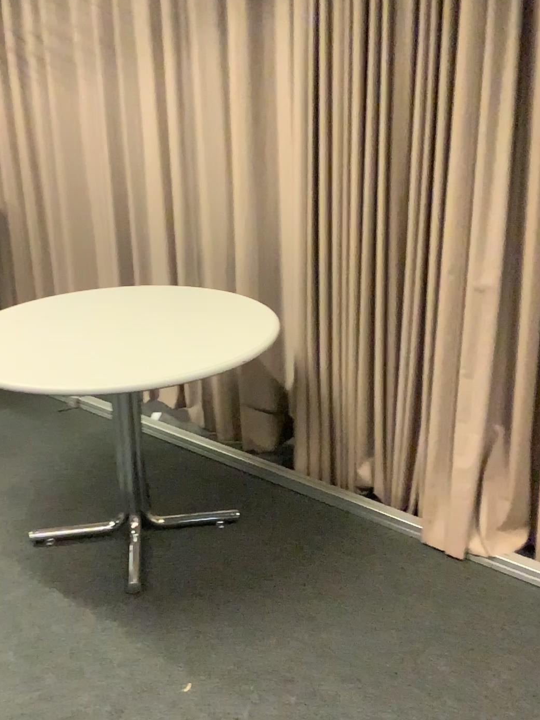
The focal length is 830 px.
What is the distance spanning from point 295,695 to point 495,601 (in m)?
0.68

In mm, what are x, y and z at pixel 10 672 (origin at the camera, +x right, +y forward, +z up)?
(-671, 2178, -805)

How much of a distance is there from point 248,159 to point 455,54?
881mm

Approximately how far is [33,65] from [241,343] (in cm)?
194

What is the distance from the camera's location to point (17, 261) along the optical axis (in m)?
4.03

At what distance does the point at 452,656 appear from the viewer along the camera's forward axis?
2218mm

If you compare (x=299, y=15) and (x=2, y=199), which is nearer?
(x=299, y=15)

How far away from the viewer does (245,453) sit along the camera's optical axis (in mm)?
3304

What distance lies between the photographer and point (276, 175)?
287cm

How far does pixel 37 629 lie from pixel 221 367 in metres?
0.89

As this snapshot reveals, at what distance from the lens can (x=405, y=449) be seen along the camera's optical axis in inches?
110

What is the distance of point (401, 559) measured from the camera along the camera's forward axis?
2.62 metres

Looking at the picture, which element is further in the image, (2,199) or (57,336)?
(2,199)

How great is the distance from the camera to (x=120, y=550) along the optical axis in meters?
2.68

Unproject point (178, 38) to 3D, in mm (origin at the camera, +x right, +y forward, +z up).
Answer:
(-332, 2949, 1166)

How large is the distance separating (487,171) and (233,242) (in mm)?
1053

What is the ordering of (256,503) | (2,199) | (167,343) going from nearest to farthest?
(167,343) → (256,503) → (2,199)

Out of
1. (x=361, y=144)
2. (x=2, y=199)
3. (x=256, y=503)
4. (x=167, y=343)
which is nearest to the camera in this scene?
(x=167, y=343)

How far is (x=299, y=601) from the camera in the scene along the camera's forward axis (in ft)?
8.01

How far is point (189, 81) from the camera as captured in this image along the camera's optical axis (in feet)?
9.74

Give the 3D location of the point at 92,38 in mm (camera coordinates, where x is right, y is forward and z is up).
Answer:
(-710, 3240, 1286)

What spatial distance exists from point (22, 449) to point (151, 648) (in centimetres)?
138

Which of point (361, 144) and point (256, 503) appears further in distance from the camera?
point (256, 503)
